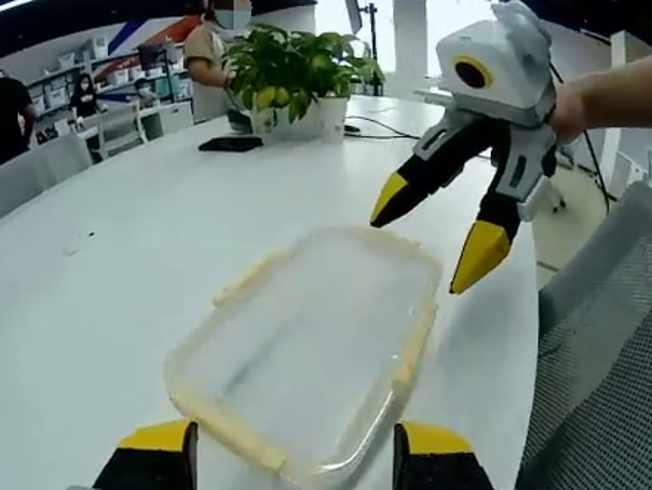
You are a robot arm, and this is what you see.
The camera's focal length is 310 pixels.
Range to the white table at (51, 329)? 226 mm
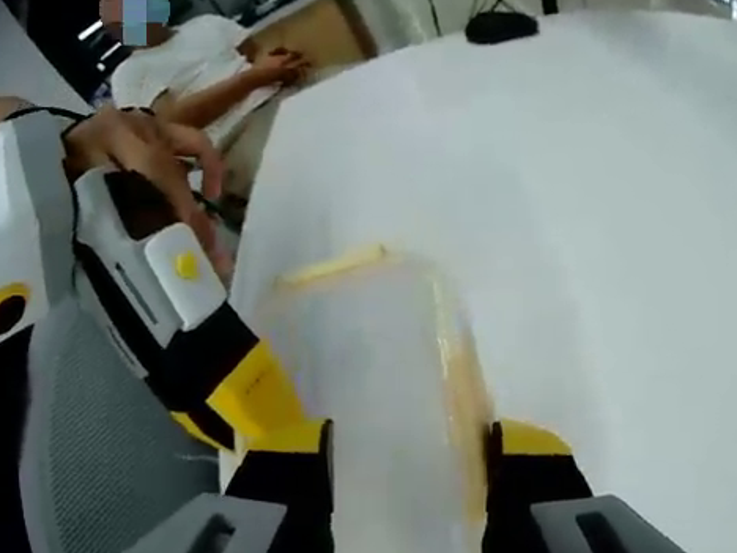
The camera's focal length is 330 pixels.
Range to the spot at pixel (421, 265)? 225 mm
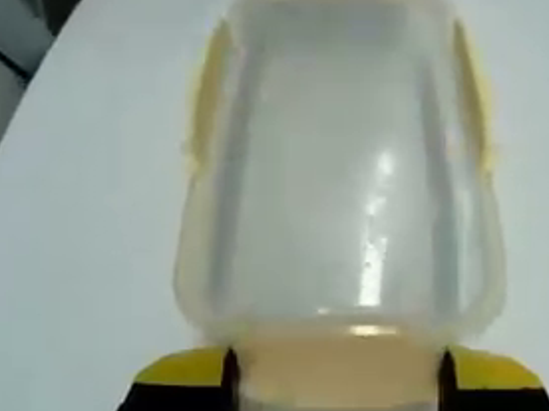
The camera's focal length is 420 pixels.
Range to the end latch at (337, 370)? 115 mm
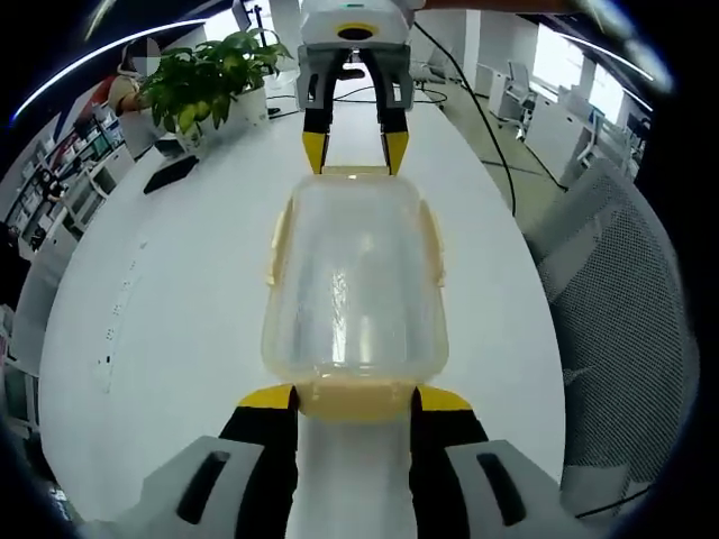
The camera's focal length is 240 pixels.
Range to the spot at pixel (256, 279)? 243 mm
